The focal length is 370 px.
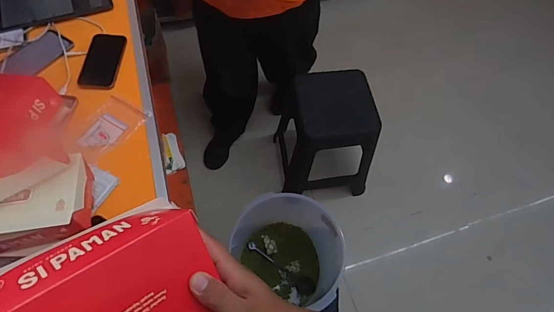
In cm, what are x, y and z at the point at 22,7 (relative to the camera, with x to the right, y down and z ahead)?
(-58.7, -34.3, 86.3)

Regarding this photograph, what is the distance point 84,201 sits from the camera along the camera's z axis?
1.831 feet

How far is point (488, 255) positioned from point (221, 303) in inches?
56.40

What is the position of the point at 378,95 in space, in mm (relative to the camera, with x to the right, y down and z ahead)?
(614, -364, 2215)

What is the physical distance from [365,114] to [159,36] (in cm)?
86.3

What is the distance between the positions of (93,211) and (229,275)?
14.61 inches

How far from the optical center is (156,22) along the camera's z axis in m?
1.493

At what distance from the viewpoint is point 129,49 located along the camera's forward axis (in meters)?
0.829

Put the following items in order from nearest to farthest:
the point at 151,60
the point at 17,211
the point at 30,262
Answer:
the point at 30,262
the point at 17,211
the point at 151,60

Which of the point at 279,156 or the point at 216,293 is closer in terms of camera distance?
the point at 216,293

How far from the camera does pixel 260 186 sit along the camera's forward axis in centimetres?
168.9

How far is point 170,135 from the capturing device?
1468 millimetres

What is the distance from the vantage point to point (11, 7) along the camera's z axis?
0.862 m

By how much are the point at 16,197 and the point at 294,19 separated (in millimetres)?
1015

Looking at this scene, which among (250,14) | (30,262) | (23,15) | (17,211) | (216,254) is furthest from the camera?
(250,14)

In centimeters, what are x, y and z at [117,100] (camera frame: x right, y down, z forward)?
(-32.5, -11.4, 76.7)

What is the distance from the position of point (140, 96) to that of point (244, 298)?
0.544 meters

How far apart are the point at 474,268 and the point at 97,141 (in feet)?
4.857

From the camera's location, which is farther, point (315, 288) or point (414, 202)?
point (414, 202)

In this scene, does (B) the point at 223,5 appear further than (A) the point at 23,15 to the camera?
Yes

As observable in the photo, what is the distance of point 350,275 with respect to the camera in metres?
1.446

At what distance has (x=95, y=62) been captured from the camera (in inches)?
31.73

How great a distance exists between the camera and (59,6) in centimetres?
87.1
